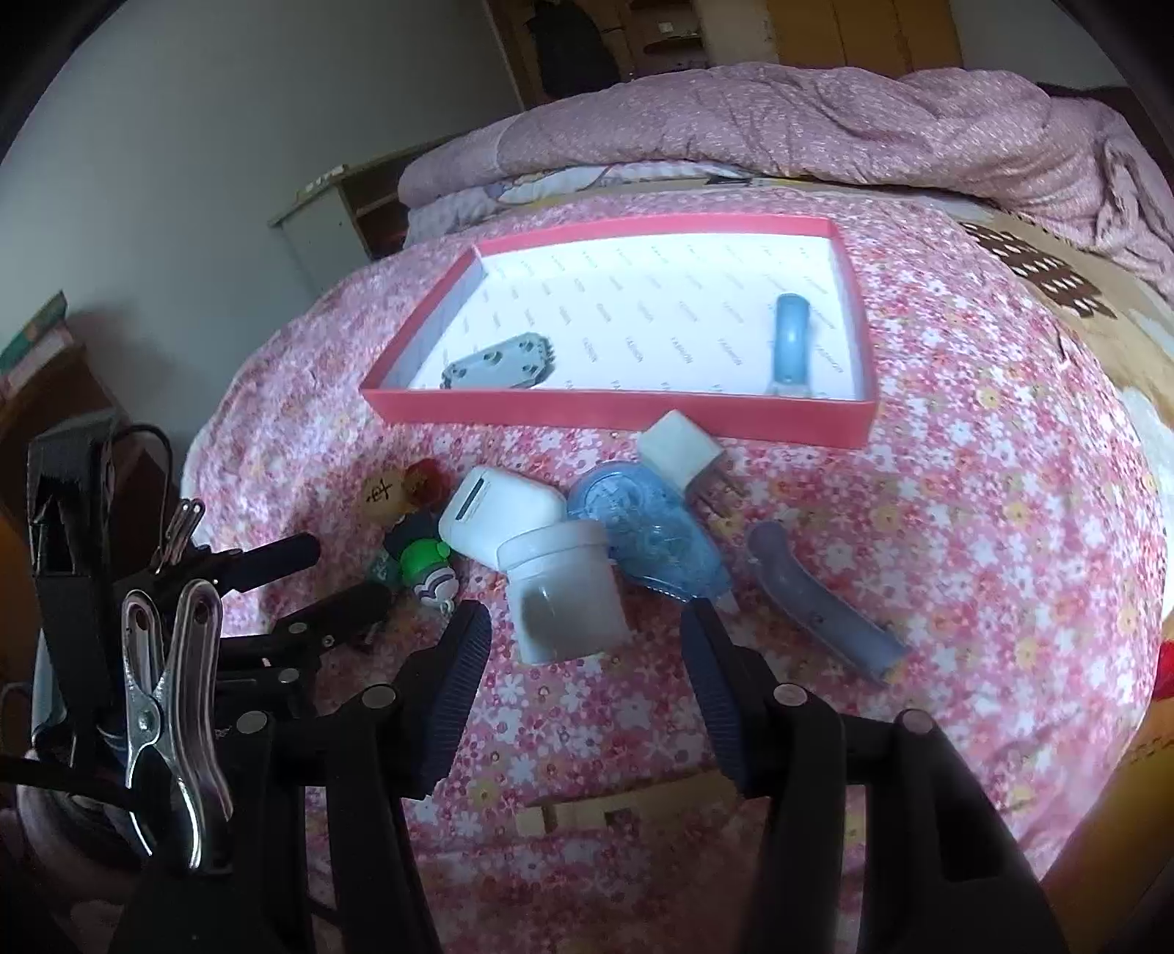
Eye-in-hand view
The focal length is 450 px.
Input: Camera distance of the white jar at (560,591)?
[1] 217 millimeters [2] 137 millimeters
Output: 2
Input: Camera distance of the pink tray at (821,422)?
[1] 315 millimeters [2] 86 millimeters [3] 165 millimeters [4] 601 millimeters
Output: 3
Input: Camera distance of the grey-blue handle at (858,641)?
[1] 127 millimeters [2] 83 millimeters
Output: 1
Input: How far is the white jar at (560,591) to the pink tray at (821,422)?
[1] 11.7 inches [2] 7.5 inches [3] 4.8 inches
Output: 3
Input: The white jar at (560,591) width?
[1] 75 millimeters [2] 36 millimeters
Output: 2
